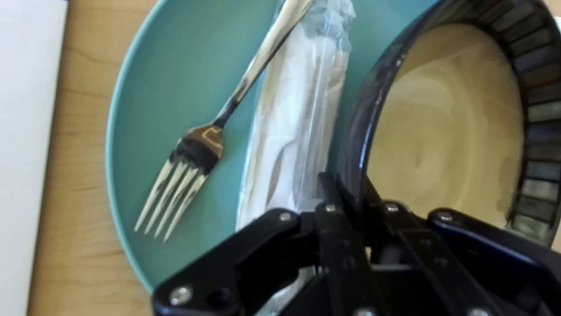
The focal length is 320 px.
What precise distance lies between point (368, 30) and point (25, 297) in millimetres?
226

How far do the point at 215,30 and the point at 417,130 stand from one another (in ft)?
0.450

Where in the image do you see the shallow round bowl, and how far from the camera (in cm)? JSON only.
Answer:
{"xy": [438, 131], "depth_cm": 21.4}

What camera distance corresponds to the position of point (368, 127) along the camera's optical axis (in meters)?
0.133

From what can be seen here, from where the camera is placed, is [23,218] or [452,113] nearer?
[23,218]

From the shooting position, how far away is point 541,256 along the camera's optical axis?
100 millimetres

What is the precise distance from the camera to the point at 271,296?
0.374 ft

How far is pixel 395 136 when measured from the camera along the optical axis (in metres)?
0.203

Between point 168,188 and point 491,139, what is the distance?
0.215m

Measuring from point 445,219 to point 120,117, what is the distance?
13.8cm

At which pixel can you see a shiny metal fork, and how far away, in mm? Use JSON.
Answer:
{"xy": [210, 133], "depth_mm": 159}

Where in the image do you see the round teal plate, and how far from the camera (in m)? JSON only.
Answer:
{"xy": [175, 70], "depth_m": 0.152}

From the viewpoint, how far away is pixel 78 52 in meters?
0.144

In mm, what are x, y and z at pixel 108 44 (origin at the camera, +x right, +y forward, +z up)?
(-81, 148, 53)

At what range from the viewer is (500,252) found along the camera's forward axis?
0.102 meters

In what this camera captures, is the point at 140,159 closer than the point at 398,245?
No

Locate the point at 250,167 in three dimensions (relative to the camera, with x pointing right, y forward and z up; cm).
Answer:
(-1.7, 16.3, -0.4)

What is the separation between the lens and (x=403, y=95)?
0.649 ft

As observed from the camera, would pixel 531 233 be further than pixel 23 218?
Yes

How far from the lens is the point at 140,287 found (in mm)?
167
